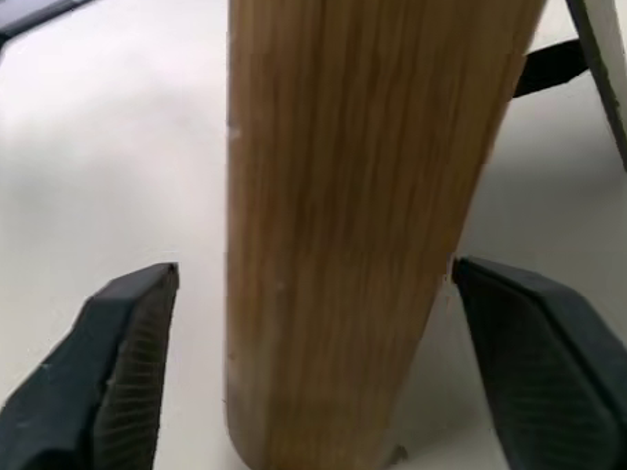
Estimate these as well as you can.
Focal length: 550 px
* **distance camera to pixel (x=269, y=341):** 91 millimeters
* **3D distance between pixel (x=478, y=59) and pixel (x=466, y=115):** 7 millimeters
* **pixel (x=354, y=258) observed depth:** 82 millimeters
